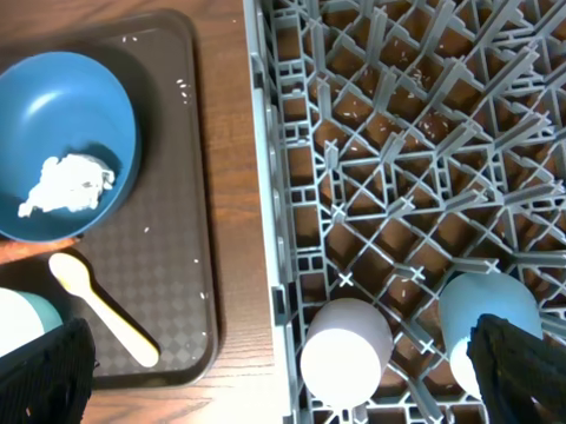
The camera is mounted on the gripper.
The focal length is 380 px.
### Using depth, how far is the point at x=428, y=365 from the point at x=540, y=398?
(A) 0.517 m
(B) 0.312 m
B

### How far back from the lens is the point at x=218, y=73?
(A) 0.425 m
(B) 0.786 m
A

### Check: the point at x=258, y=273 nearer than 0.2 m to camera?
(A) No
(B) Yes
A

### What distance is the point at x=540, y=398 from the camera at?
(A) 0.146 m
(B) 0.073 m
B

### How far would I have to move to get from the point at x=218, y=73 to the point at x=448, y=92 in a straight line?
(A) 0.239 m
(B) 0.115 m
A

